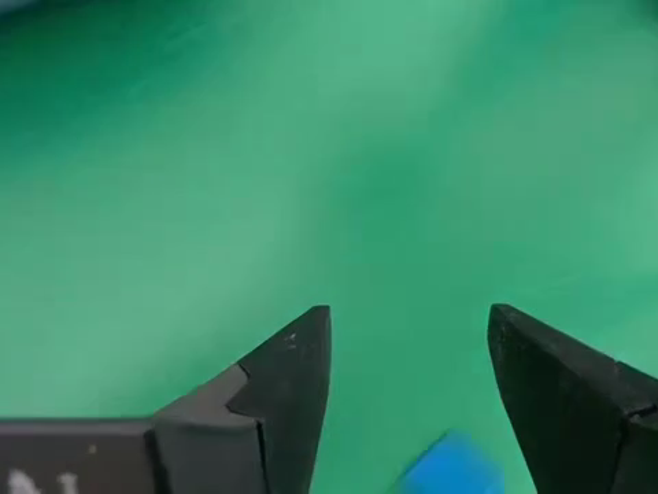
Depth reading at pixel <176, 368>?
The camera is separated from pixel <176, 368> by 0.181m.
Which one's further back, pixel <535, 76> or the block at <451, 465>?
Of pixel <535, 76> and the block at <451, 465>, the one with the larger depth is pixel <535, 76>.
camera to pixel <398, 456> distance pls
From the lens, pixel <398, 456> is about 0.196m away.
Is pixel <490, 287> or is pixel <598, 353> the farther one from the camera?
Of pixel <490, 287> and pixel <598, 353>, the more distant from the viewpoint is pixel <490, 287>.
